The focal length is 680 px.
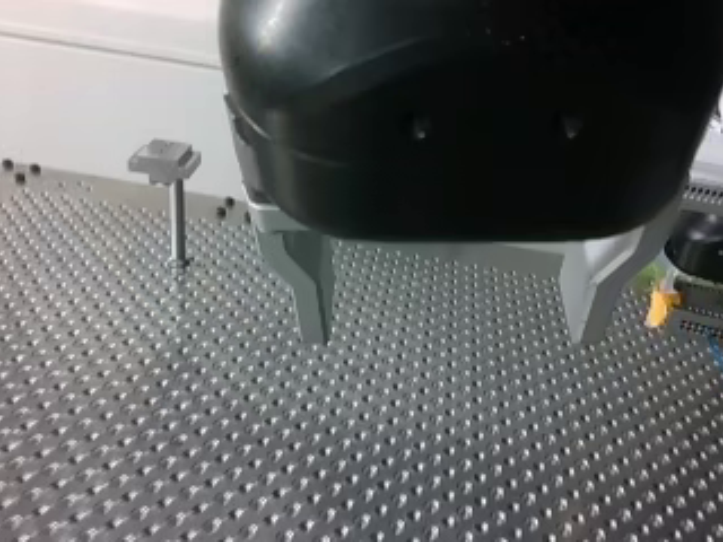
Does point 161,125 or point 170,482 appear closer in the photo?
point 170,482

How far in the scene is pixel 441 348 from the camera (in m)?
0.554

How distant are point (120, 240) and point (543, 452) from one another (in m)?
0.423

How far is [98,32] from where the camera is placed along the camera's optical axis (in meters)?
1.176

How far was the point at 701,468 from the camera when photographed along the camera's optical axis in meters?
0.460

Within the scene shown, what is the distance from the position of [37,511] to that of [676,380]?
0.469 meters

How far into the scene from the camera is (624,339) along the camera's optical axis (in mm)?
598

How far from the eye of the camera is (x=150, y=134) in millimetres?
1231

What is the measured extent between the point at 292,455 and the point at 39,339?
8.30 inches

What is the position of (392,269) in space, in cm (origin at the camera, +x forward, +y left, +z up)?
(66.5, -3.0, 0.1)

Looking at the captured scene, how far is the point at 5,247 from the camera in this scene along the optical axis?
0.613 metres

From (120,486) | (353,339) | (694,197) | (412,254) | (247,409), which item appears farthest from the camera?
(412,254)

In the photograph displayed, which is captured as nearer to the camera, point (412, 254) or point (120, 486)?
point (120, 486)

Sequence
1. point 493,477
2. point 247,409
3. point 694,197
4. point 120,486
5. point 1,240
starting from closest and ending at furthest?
point 694,197
point 120,486
point 493,477
point 247,409
point 1,240

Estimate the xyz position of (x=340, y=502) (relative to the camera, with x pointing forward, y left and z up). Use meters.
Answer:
(0.401, 0.013, -0.136)

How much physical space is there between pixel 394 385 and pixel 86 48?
0.942 metres

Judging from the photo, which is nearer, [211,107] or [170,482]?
[170,482]

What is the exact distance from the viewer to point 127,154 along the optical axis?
49.44 inches

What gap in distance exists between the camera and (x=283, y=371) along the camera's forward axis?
0.505 meters

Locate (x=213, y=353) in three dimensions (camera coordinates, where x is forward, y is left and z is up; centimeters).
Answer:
(51.4, 10.9, -6.1)

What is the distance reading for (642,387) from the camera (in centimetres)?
53.8

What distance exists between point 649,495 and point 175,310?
37.6cm

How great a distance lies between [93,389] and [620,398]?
0.382 metres
